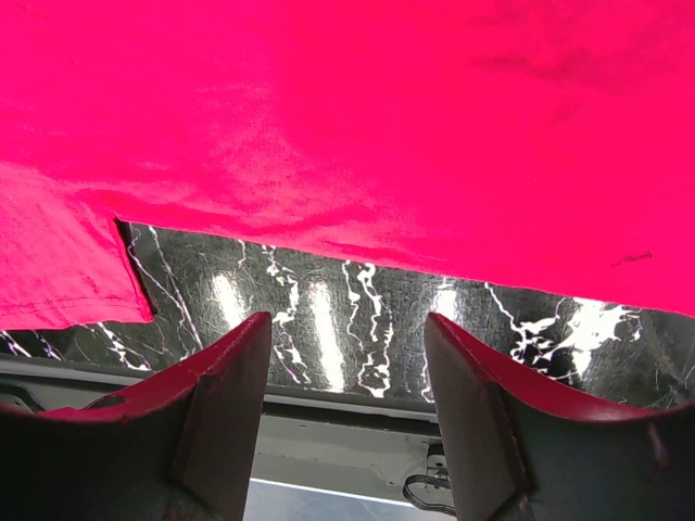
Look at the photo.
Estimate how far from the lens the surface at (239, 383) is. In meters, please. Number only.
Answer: 0.108
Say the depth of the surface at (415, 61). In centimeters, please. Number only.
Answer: 17.6
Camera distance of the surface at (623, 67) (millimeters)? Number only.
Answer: 163
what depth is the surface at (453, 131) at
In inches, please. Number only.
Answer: 7.5
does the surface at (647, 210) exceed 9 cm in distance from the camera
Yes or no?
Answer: yes
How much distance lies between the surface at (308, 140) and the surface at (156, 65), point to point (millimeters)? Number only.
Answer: 79
